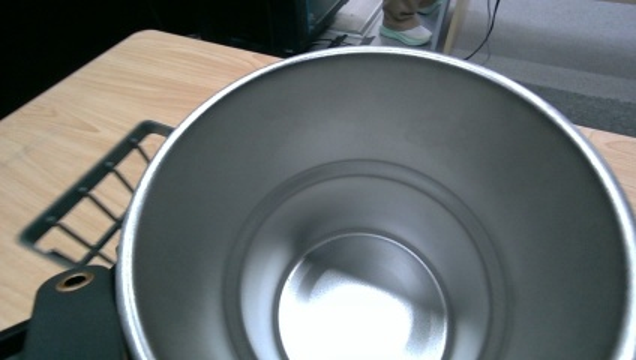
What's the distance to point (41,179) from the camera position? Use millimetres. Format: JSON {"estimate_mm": 318}
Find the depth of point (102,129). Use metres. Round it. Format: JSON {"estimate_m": 0.36}
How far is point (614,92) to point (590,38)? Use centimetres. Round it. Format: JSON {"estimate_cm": 36}
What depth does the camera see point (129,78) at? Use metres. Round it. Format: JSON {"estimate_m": 0.41}
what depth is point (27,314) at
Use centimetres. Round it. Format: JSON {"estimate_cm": 24}
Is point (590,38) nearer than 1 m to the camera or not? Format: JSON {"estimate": false}
